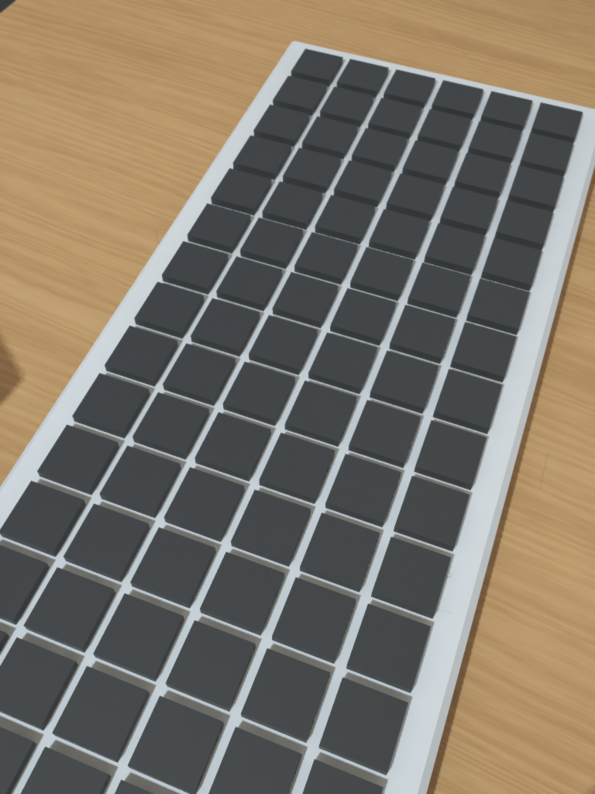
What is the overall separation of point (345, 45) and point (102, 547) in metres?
0.25

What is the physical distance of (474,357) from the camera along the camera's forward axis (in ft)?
0.80

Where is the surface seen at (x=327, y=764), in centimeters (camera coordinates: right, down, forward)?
(0.7, 8.1, 18.2)

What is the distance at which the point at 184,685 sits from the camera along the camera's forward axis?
7.52 inches

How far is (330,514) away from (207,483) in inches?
1.34

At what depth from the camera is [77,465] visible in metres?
0.22

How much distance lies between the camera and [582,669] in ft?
0.69

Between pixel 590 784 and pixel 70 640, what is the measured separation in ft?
0.42

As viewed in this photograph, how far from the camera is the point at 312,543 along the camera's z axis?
0.21 meters

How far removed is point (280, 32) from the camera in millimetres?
365

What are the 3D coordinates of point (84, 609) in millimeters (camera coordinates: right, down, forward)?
(-52, 52, 201)

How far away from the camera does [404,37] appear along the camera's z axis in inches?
14.30

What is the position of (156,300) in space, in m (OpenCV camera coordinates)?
(-0.044, -0.030, 0.256)

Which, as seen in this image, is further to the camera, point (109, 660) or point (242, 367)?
point (242, 367)

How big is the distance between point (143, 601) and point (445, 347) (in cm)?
11.3

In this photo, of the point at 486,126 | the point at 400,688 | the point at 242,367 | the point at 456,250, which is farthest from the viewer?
the point at 486,126

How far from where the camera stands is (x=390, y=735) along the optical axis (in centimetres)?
18.5

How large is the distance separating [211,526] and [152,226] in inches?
5.14

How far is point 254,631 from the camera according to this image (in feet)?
0.66

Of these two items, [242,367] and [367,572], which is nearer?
[367,572]

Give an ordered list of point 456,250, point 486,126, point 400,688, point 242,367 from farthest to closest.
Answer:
point 486,126, point 456,250, point 242,367, point 400,688

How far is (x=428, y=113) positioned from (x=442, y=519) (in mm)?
166
